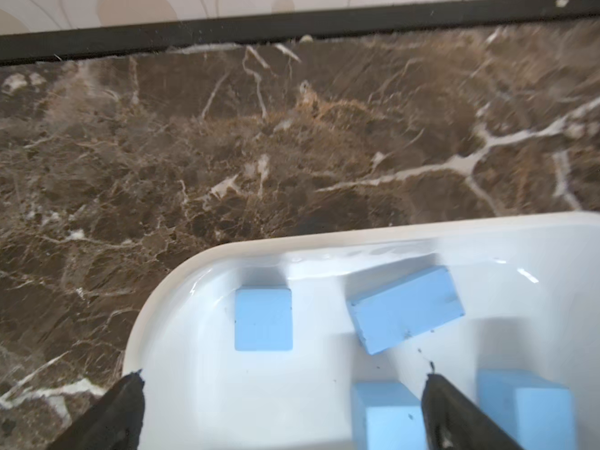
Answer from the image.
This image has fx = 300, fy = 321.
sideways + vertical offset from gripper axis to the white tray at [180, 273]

43 millimeters left and 11 millimeters up

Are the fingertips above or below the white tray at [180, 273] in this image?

below

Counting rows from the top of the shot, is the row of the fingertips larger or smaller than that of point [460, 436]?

smaller

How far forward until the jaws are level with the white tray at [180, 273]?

42 millimeters

